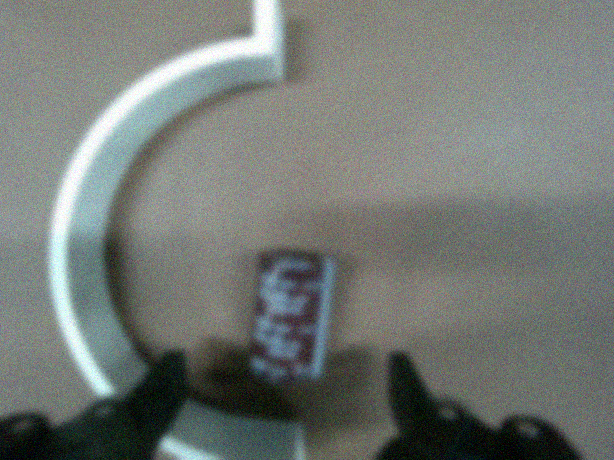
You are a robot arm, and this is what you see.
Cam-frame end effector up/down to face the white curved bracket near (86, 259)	Up
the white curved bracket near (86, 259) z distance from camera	15.0cm
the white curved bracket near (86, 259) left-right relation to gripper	Left
